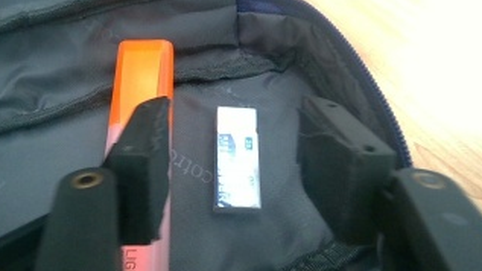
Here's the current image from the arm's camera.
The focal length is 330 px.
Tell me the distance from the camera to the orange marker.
13.2cm
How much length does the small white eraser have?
4.1cm
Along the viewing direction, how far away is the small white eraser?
13.2cm
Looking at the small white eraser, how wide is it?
1.6cm
